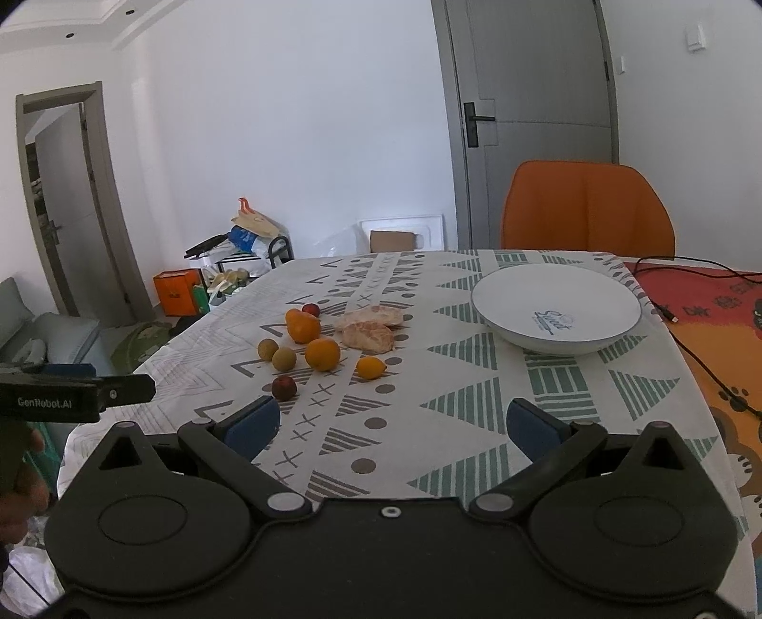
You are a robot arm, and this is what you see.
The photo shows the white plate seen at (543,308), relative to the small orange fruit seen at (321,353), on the right.
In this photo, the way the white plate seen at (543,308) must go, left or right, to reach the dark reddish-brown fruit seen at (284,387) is left.
